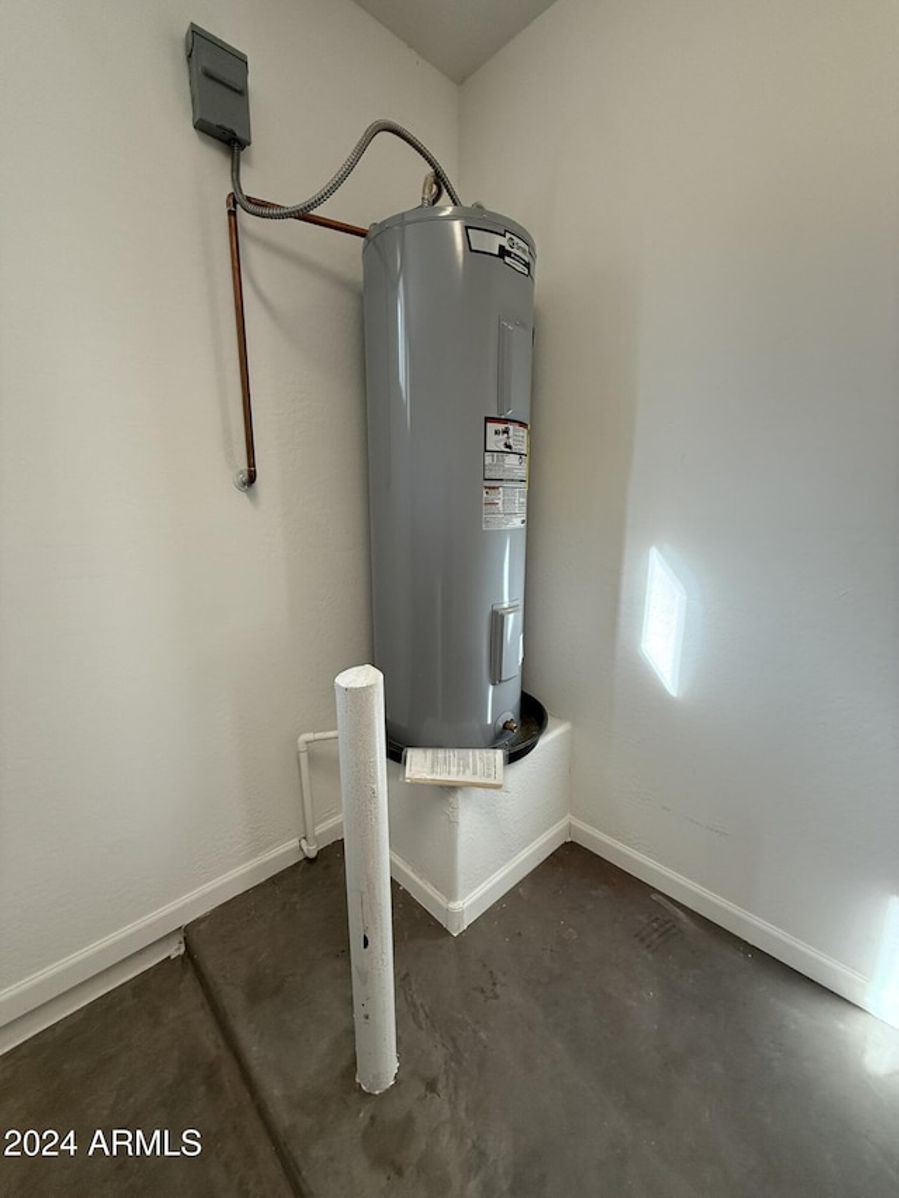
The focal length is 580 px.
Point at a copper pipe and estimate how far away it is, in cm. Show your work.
Location: (240, 323)
Endpoints: (232, 194), (249, 486)
Apparent span = sqrt((249 - 232)**2 + (486 - 194)**2) = 292 px
True span ~ 76.0 cm
Distance from the camera = focal length * true span / apparent span = 580 * 76.0 / 292 = 151.0 cm
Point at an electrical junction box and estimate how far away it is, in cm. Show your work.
Location: (218, 87)
Endpoints: (197, 25), (233, 141)
Apparent span = sqrt((233 - 197)**2 + (141 - 25)**2) = 121 px
True span ~ 27.6 cm
Distance from the camera = focal length * true span / apparent span = 580 * 27.6 / 121 = 132.3 cm
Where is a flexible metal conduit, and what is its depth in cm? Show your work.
Location: (337, 176)
Endpoints: (236, 195), (433, 156)
Apparent span = sqrt((433 - 236)**2 + (195 - 156)**2) = 201 px
True span ~ 47.3 cm
Distance from the camera = focal length * true span / apparent span = 580 * 47.3 / 201 = 136.5 cm
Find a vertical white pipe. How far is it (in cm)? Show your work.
Location: (368, 872)
Endpoints: (360, 666), (377, 1091)
Apparent span = sqrt((377 - 360)**2 + (1091 - 666)**2) = 425 px
True span ~ 82.1 cm
Distance from the camera = focal length * true span / apparent span = 580 * 82.1 / 425 = 112.0 cm
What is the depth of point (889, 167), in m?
1.17
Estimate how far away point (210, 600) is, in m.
1.51
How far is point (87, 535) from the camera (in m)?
1.31
